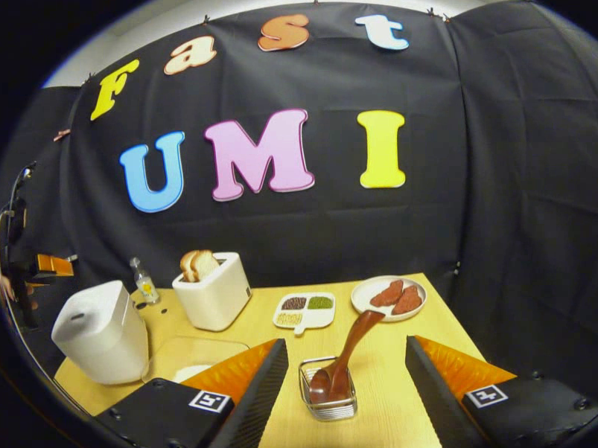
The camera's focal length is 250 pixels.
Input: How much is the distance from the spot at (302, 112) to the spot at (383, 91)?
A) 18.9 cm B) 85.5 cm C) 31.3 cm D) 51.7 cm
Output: C
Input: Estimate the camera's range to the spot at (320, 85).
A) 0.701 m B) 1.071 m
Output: A
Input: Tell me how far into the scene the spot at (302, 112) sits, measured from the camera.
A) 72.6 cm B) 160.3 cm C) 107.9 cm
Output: A
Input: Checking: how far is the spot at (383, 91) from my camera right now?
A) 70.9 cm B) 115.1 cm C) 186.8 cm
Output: A
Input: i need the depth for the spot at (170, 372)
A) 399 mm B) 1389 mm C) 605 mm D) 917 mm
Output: A
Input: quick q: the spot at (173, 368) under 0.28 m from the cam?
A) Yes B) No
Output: B
